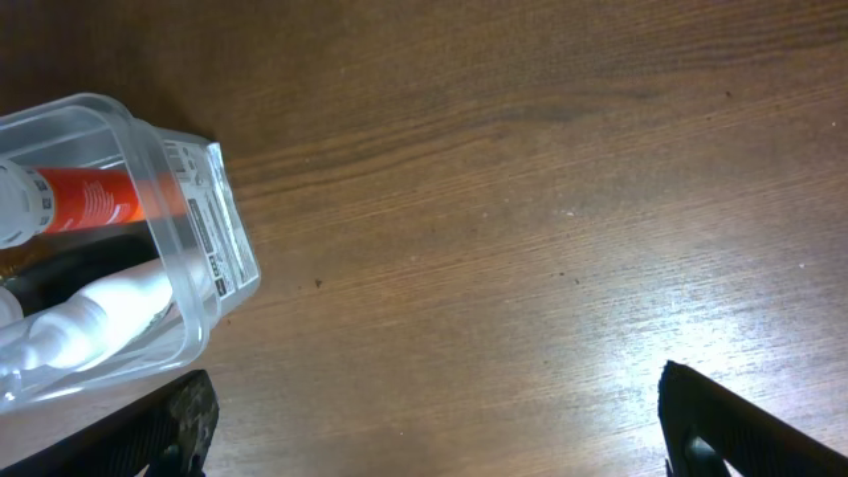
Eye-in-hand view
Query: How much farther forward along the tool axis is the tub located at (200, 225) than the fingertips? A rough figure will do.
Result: 14 centimeters.
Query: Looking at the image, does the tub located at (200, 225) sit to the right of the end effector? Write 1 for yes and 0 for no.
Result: 0
